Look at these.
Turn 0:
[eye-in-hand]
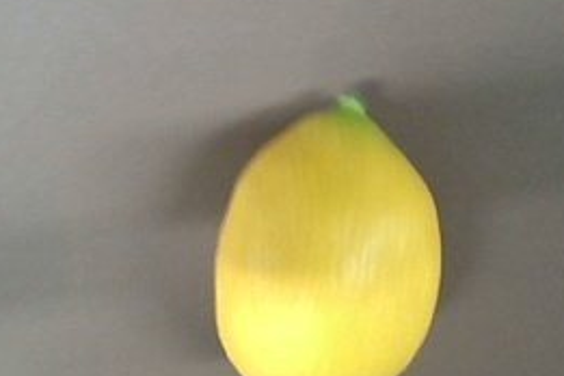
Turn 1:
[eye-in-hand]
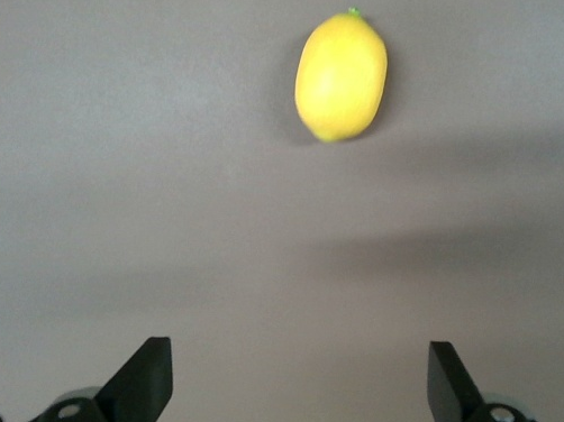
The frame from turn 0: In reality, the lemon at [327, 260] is 7.4 cm wide.
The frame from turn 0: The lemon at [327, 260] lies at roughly 21.4 cm from the camera.
